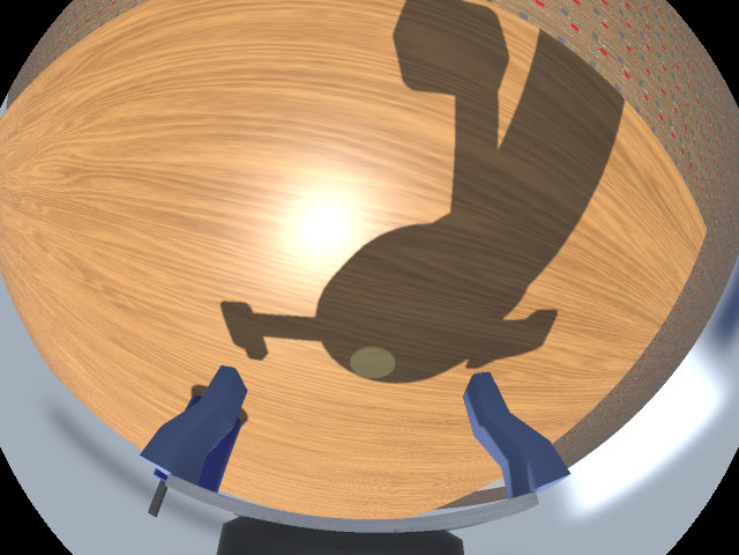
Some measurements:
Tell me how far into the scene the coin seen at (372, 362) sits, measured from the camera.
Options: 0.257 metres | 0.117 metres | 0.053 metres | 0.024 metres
0.117 metres
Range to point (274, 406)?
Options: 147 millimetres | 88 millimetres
147 millimetres
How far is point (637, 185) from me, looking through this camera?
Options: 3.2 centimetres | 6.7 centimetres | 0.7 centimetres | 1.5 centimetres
6.7 centimetres
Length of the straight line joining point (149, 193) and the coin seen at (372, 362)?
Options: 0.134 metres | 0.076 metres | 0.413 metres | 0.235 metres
0.134 metres
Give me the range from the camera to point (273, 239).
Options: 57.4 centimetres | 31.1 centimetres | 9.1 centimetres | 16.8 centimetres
9.1 centimetres
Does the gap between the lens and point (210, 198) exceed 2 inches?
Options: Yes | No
Yes
